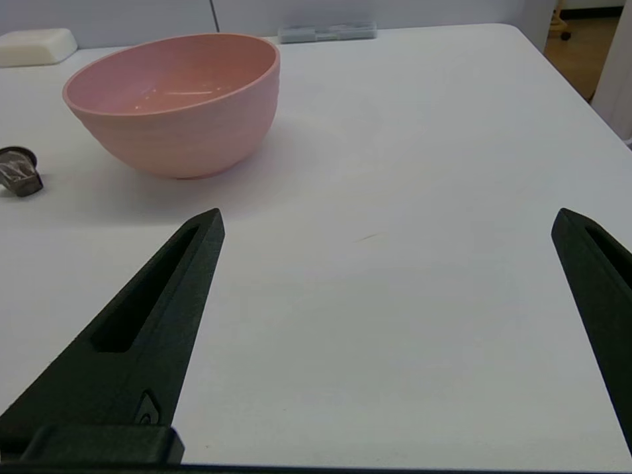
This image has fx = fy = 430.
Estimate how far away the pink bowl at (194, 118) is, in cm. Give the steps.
True size ≈ 14.0 cm
Opposite edges: (80, 120), (276, 96)
Size in the image = √((276 - 80)² + (120 - 96)²) = 197 px
Distance from the camera = focal length · true size / size in the image = 430 · 14.0 / 197 = 30.6 cm
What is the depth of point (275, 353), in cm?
25.6
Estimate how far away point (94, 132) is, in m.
0.309
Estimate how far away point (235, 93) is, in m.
0.298
